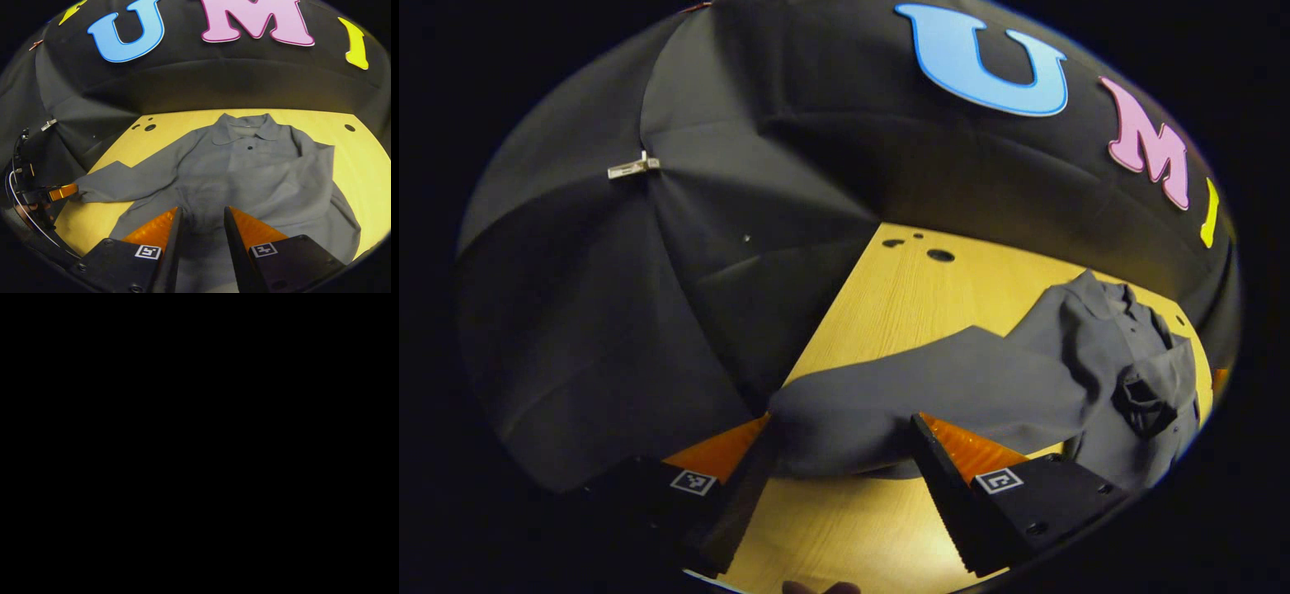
Question: How far does the grey collared shirt at pixel (x=252, y=161) lie from the point of view of this shot? Round it.
Answer: 35 cm from the camera.

Question: How far does the surface at (x=245, y=74) lie from the point of view of this shot? Round it.
Answer: 43 cm from the camera.

Question: How far does the surface at (x=227, y=192) lie from the point of view of this shot? Round it.
Answer: 29 cm from the camera.

Question: How far does the surface at (x=84, y=112) lie from the point of view of this shot? Round it.
Answer: 59 cm from the camera.

Question: How far does the surface at (x=143, y=122) lie from the point of view of this shot? Round it.
Answer: 69 cm from the camera.

Question: How far does the surface at (x=252, y=134) lie from the point of view of this shot? Round it.
Answer: 44 cm from the camera.

